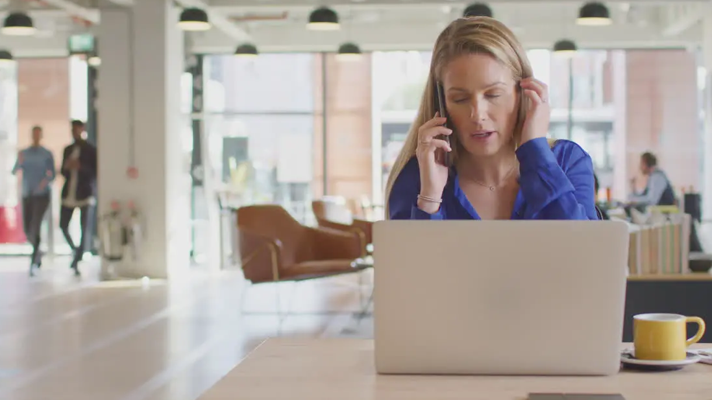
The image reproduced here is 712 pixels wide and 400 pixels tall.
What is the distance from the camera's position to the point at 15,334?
724cm

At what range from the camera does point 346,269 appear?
304 inches

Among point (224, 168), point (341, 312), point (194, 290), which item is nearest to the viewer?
point (341, 312)

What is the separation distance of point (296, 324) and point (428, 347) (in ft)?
20.7

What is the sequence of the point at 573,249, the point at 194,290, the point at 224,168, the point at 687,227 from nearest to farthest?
1. the point at 573,249
2. the point at 687,227
3. the point at 194,290
4. the point at 224,168

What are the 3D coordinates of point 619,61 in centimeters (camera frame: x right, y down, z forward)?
(388, -203, 1454)

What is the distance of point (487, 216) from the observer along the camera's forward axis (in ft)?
7.58

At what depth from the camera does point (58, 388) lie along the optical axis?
5.24 m

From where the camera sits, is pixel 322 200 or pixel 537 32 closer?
pixel 322 200

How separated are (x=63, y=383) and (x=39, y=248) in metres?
6.95

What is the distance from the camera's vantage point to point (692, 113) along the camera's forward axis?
14.3m

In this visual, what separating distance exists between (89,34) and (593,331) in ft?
45.0

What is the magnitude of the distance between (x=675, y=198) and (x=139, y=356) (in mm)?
7810

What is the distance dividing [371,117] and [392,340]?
13224mm

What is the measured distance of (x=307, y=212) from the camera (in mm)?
14568

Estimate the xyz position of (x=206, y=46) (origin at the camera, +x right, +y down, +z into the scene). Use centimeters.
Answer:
(-216, -222, 1415)

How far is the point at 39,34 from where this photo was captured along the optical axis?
14455mm

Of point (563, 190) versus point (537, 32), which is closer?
point (563, 190)

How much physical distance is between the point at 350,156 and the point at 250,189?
1570mm

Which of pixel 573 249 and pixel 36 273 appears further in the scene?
pixel 36 273

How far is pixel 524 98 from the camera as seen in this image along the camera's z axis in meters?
2.19

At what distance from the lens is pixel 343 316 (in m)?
8.35

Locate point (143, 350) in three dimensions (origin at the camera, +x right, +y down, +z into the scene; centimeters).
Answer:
(-141, 100, 653)
